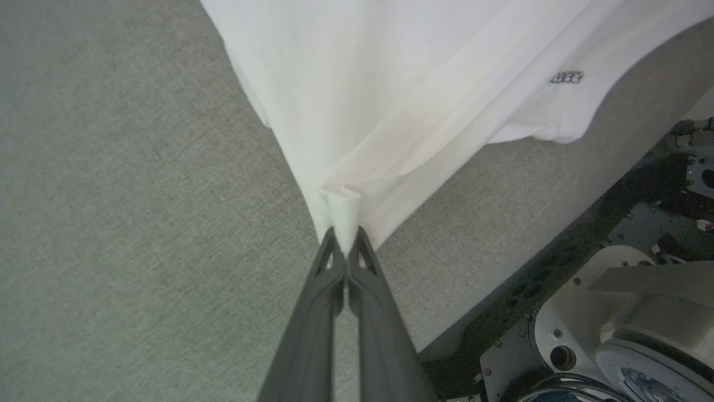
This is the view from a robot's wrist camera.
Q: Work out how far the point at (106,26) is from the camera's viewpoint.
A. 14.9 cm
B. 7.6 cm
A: A
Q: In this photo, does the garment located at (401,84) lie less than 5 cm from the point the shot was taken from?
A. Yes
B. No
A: B
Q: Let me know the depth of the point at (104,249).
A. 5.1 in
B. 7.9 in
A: A
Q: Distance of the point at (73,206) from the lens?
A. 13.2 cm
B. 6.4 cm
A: A
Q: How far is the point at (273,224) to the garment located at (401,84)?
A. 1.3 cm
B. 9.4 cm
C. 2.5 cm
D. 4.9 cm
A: B
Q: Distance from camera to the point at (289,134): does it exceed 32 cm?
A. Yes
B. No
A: B
